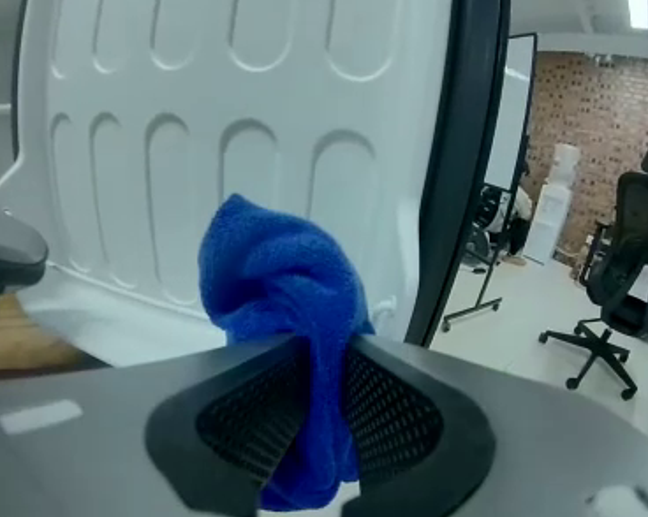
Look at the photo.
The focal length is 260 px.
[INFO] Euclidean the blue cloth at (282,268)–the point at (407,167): 8 cm
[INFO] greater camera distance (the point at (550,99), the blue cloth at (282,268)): the point at (550,99)
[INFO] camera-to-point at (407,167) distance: 13 cm
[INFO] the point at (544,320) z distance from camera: 168 cm
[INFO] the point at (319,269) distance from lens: 10 cm
